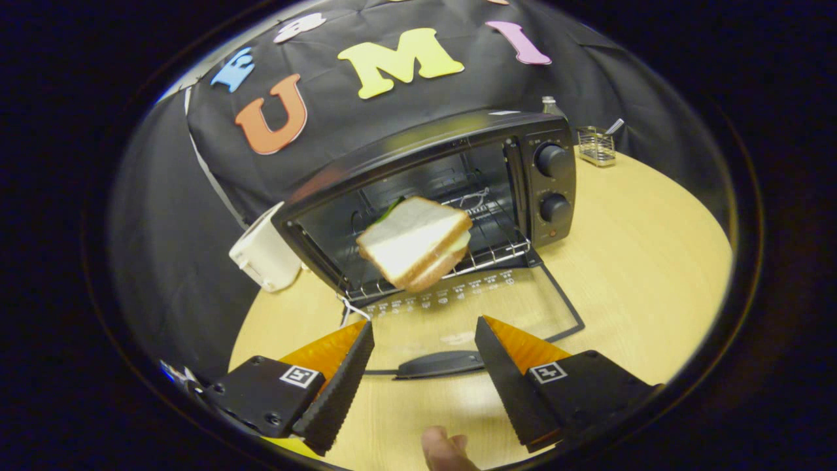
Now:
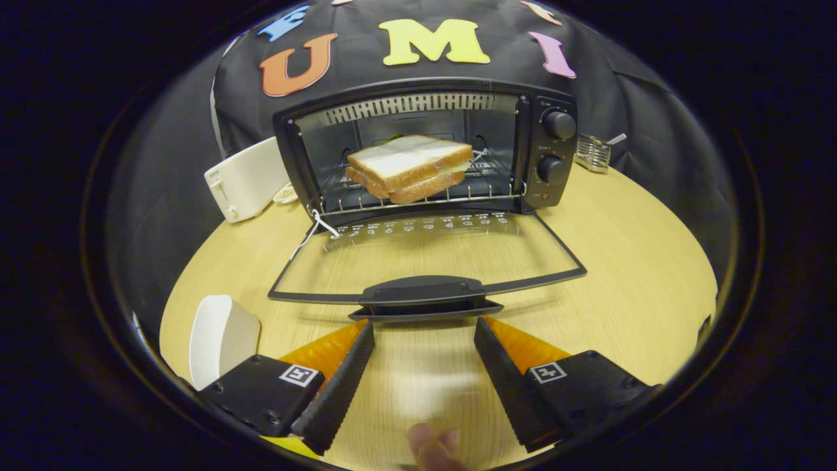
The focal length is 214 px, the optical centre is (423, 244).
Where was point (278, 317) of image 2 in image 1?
hidden
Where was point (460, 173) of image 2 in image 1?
[461, 250]
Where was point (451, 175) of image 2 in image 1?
[452, 255]
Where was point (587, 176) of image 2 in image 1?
[597, 174]
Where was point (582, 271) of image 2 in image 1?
[582, 330]
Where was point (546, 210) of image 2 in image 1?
[558, 242]
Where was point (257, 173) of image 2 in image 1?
[278, 247]
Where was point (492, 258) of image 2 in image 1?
[509, 312]
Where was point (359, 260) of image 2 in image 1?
[394, 327]
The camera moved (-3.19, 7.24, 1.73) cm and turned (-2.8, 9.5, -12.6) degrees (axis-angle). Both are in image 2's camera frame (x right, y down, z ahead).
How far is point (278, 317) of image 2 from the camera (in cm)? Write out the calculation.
In image 1: hidden, so can't triangulate
Depth: about 16.5 cm
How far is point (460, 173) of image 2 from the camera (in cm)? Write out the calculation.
In image 1: (461, 250)
Lens distortion: too large to triangulate
Depth: about 17.9 cm
